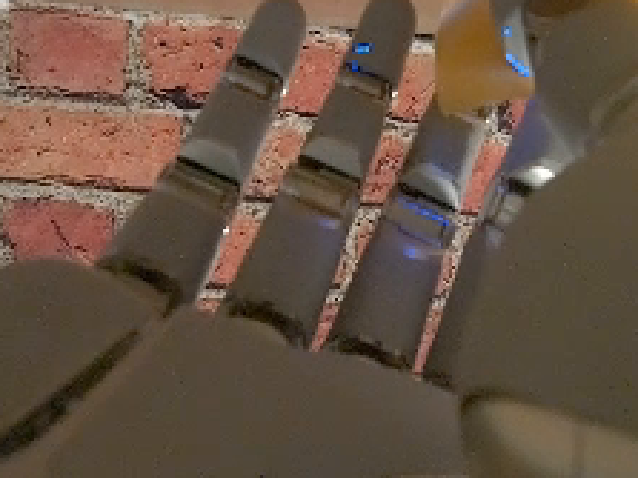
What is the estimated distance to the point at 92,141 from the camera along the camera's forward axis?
1.777ft

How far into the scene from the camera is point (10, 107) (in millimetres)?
538

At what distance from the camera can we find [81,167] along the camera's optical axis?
1.787 ft

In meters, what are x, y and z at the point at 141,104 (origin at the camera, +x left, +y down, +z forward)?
(0.139, -0.102, 0.537)

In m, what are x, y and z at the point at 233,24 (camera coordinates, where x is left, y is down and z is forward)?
(0.066, -0.163, 0.527)

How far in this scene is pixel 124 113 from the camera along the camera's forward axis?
0.54m

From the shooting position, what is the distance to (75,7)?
0.53 meters

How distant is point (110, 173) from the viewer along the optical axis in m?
0.55

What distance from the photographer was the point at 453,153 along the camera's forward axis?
0.14 metres

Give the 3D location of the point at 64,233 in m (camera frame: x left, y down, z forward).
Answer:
(0.201, -0.006, 0.554)

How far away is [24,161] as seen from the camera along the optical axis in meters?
0.54

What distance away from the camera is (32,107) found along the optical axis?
0.54 metres
